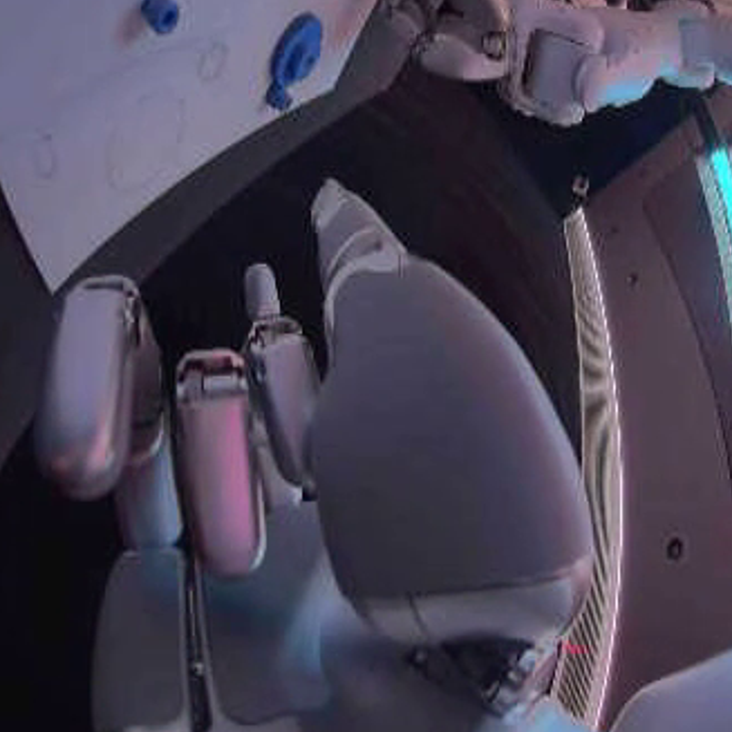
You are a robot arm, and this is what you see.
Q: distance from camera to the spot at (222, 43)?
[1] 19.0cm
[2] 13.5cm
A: [2]
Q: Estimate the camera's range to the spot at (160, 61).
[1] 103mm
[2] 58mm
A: [1]
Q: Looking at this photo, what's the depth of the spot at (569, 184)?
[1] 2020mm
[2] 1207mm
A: [1]
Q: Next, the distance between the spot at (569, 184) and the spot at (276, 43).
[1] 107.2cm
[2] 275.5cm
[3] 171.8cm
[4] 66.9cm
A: [2]
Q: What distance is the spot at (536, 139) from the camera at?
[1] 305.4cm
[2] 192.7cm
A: [2]
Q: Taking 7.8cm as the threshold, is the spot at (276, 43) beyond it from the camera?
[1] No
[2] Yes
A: [2]
